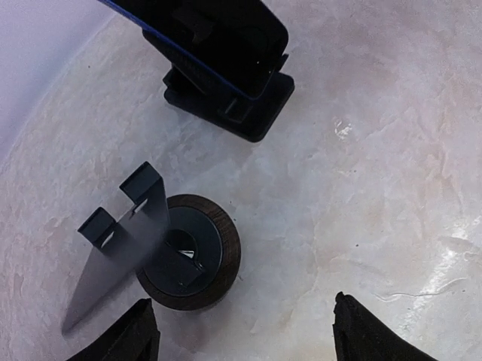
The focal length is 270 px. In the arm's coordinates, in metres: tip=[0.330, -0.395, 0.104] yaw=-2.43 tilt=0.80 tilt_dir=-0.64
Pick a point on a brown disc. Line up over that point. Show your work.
Brown disc: pixel (221, 283)
Where the gripper would land: (274, 290)
Offset right in the picture ~ -0.036 m
Offset up in the picture ~ 0.006 m
Picture right, in the arm's axes = (cos(yaw), sin(yaw)) = (cos(-2.43), sin(-2.43)) = (-0.757, -0.653)
Picture up, in the arm's axes = (-sin(yaw), cos(yaw)) = (0.653, -0.757)
Move = offset right * picture right + offset up * picture up = -0.036 * (-0.757, -0.653) + 0.006 * (0.653, -0.757) = (0.031, 0.019) m
Target = tip + move = (0.330, -0.395) + (0.031, 0.019) = (0.361, -0.376) m
Length of the move = sqrt(0.031**2 + 0.019**2) = 0.036 m
Lined up before the move (within 0.02 m)? 0.036 >= 0.02, so no
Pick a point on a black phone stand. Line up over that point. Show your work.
Black phone stand: pixel (190, 94)
Where the gripper would land: (274, 290)
Offset right in the picture ~ -0.069 m
Offset up in the picture ~ 0.174 m
Picture right, in the arm's axes = (cos(yaw), sin(yaw)) = (cos(-2.43), sin(-2.43)) = (-0.757, -0.653)
Picture up, in the arm's axes = (-sin(yaw), cos(yaw)) = (0.653, -0.757)
Move = offset right * picture right + offset up * picture up = -0.069 * (-0.757, -0.653) + 0.174 * (0.653, -0.757) = (0.166, -0.087) m
Target = tip + move = (0.330, -0.395) + (0.166, -0.087) = (0.496, -0.482) m
Length of the move = sqrt(0.166**2 + (-0.087)**2) = 0.187 m
Lined up before the move (within 0.02 m)? 0.187 >= 0.02, so no
